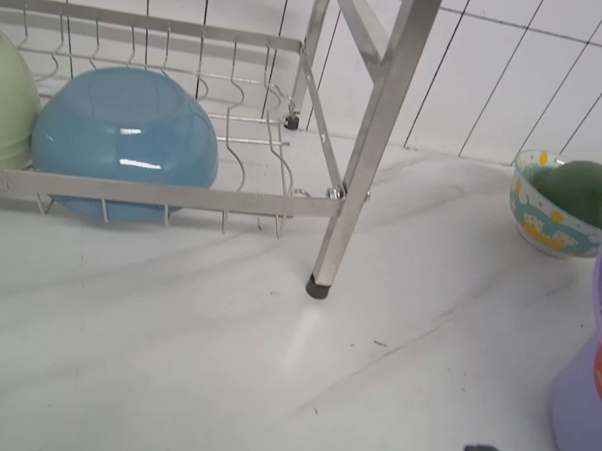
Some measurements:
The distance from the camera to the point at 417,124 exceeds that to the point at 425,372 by 24 cm.
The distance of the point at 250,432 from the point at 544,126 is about 52 cm.
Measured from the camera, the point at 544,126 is 56 cm away.
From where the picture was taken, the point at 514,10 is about 45 cm away.
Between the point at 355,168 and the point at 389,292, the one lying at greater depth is the point at 389,292.
